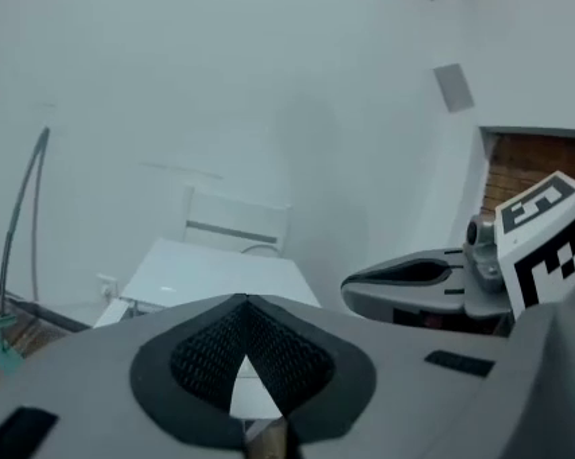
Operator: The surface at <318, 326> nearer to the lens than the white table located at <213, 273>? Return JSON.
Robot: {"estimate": true}
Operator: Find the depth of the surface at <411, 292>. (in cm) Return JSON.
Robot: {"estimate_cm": 15.0}
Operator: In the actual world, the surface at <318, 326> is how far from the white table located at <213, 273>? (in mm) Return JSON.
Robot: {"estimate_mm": 442}
